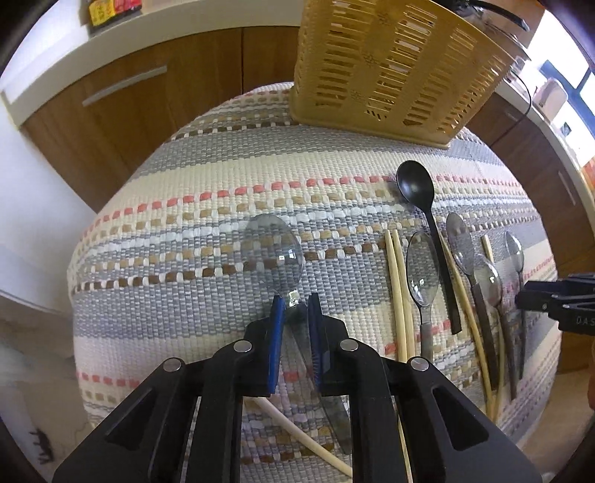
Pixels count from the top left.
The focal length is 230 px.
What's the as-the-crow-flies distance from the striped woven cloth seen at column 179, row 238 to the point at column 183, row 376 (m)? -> It's about 0.095 m.
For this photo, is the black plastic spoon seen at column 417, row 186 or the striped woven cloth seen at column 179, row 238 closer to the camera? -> I'd say the striped woven cloth.
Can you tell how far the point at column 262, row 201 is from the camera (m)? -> Around 0.150 m.
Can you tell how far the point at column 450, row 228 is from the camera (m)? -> 0.161 m.
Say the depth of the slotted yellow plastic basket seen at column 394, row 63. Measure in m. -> The slotted yellow plastic basket seen at column 394, row 63 sits about 0.115 m away.
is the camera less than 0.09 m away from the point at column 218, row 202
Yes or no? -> no
